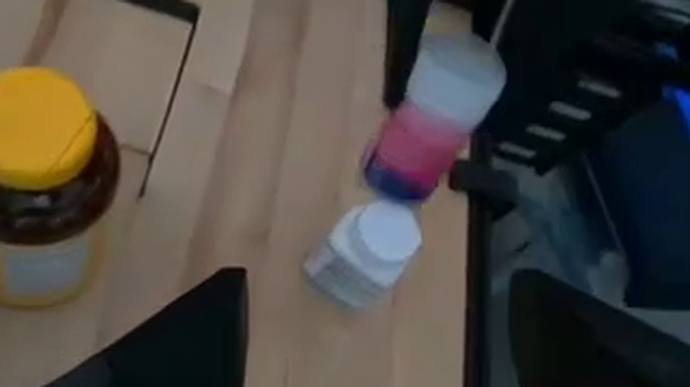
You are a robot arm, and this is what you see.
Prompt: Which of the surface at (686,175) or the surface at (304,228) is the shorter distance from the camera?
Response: surface at (304,228)

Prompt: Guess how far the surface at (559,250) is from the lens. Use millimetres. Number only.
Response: 1168

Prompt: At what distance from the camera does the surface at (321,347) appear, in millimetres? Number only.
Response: 450

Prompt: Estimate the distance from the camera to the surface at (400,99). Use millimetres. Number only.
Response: 289

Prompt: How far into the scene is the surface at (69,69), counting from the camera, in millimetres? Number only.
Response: 466

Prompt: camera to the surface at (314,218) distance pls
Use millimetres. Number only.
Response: 488

